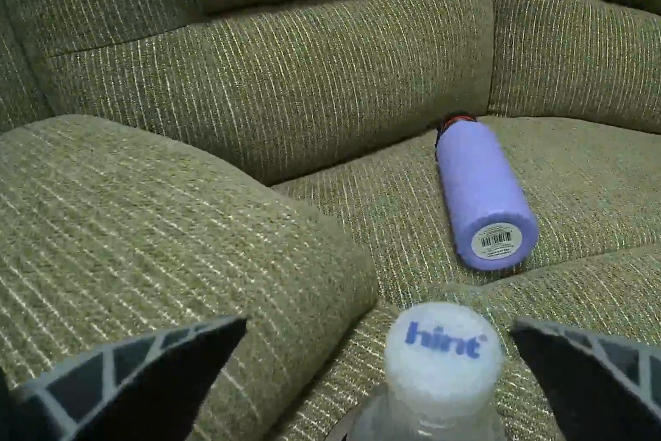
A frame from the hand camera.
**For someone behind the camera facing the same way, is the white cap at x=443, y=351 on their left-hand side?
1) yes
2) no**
2

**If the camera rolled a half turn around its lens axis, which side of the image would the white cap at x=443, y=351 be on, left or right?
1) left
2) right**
1

